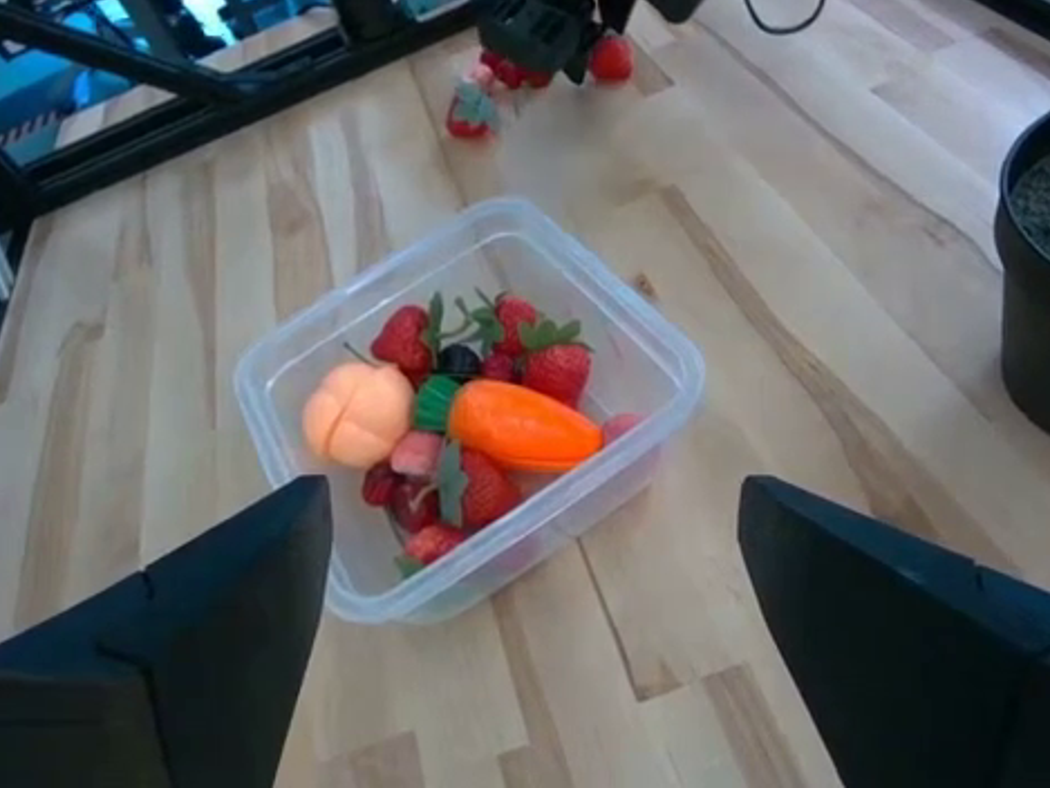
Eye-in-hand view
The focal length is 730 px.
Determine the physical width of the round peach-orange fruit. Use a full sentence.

The width across the round peach-orange fruit works out to 0.052 meters.

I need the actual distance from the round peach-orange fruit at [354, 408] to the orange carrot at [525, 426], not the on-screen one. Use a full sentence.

Taking depth into account, the round peach-orange fruit and the orange carrot are 0.082 meters apart.

